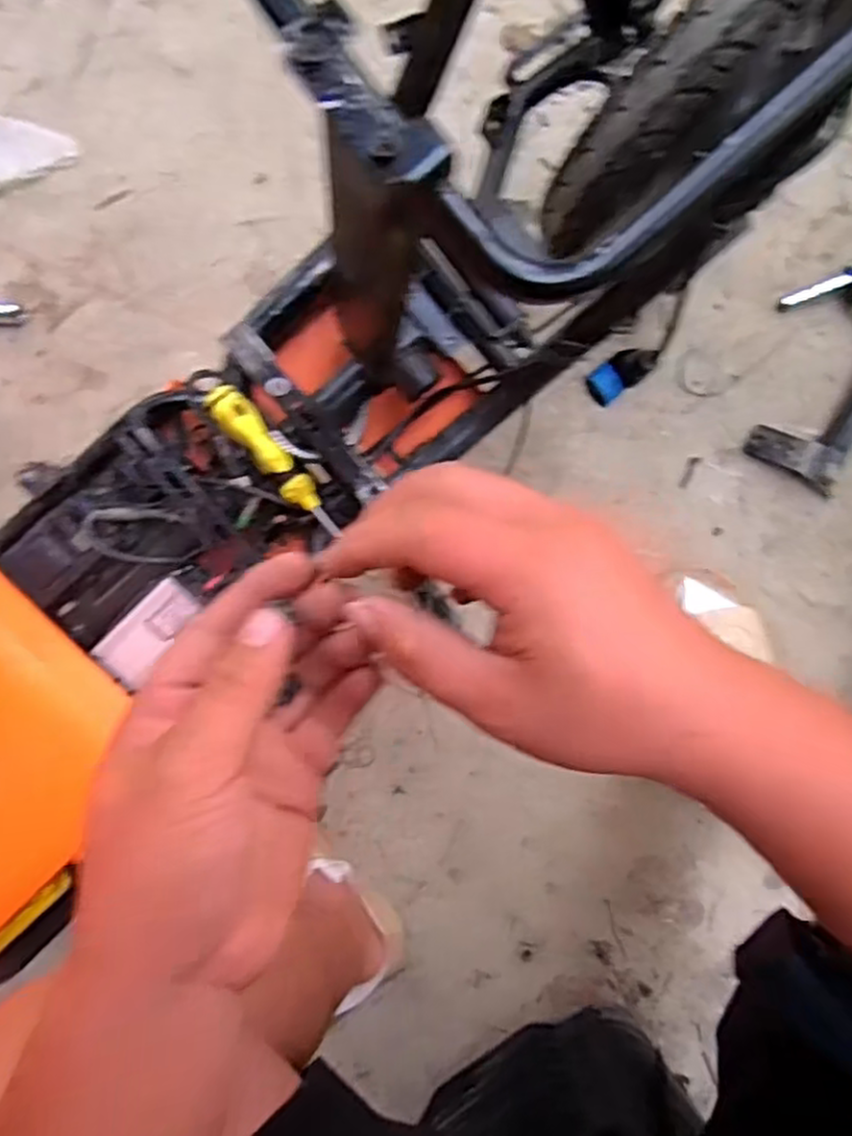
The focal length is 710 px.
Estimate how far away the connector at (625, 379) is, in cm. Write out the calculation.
Edge pixels: (591, 399), (655, 350)
Actual size ≈ 6.3 cm
Apparent size = √((655 − 591)² + (399 − 350)²) = 81 px
Depth = focal length × actual size ÷ apparent size = 710 × 6.3 ÷ 81 = 55.2 cm
